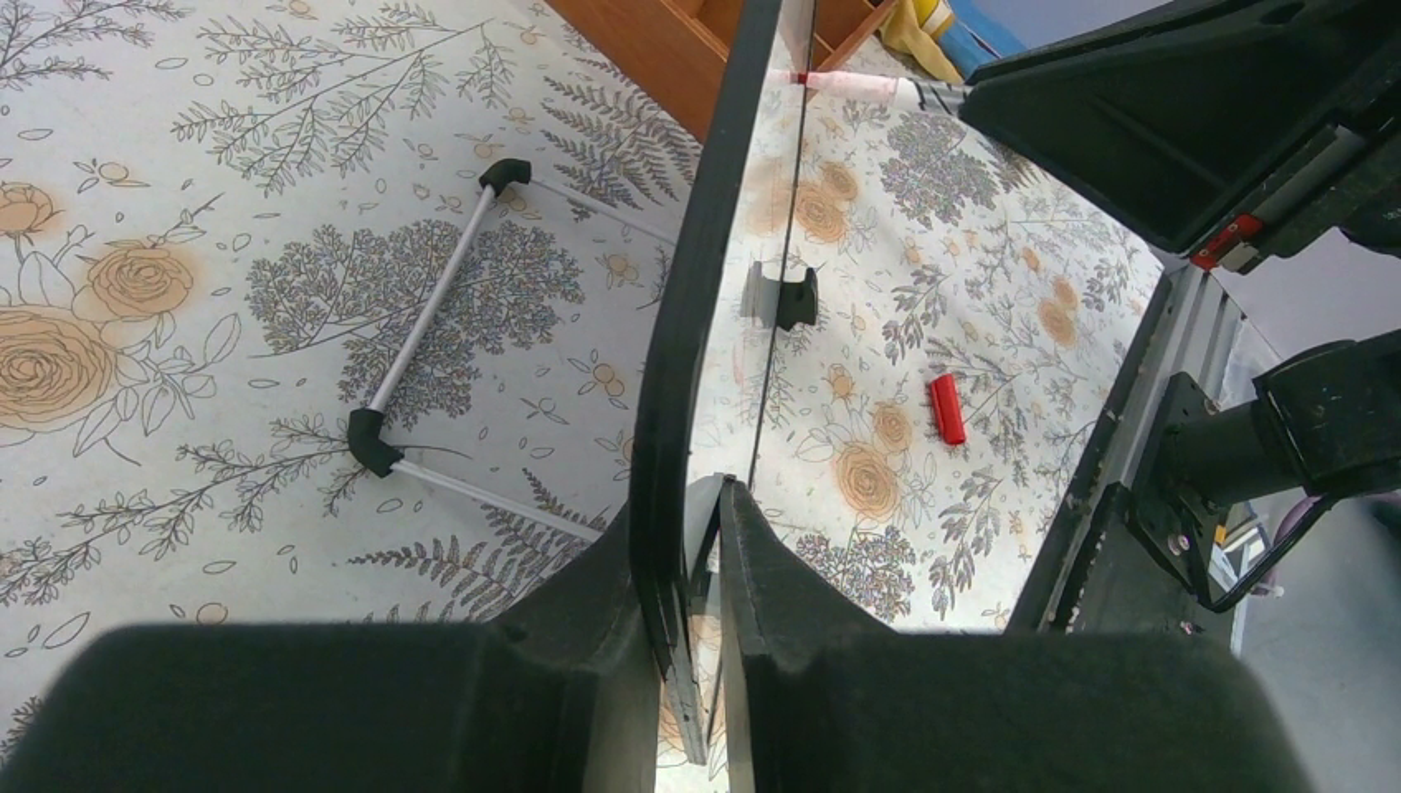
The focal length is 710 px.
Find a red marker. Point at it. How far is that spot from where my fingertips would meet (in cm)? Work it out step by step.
Where the fingertips would meet: at (693, 494), depth ≈ 14.9 cm
Red marker: at (940, 389), depth ≈ 40.8 cm
Ahead = object depth - fingertip depth = 40.8 - 14.9 = 25.9 cm
Right of the fingertips ≈ 13.9 cm
Down from the fingertips ≈ -2.8 cm
Total distance = √(ahead² + right² + down²) = √(25.9² + 13.9² + (-2.8)²) = 29.5 cm
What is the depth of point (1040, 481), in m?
0.43
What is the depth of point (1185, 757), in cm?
3.0
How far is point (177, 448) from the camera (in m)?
0.22
